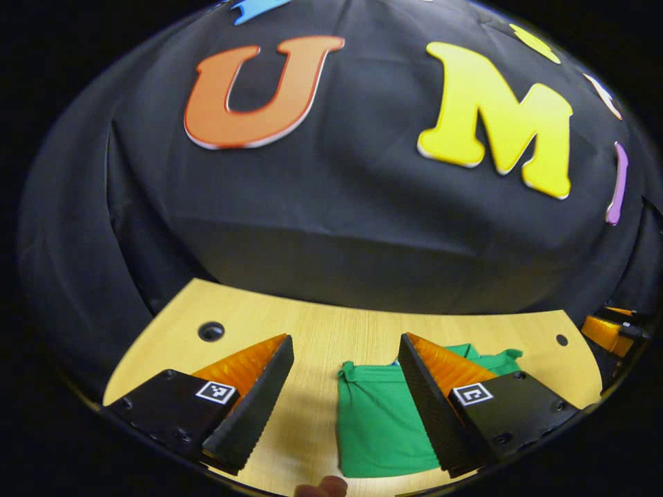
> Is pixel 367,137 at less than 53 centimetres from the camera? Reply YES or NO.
YES
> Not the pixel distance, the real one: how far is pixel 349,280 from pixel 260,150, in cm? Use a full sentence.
Measured point to point, pixel 349,280 and pixel 260,150 are 29.8 centimetres apart.
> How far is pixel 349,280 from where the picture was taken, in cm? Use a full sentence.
Pixel 349,280 is at a depth of 39.9 centimetres.
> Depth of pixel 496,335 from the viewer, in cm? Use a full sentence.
The distance from the camera to pixel 496,335 is 33.5 centimetres.
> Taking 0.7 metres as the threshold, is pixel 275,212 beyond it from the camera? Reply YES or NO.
NO
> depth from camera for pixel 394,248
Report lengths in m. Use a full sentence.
From where the picture was taken, pixel 394,248 is about 0.346 metres away.
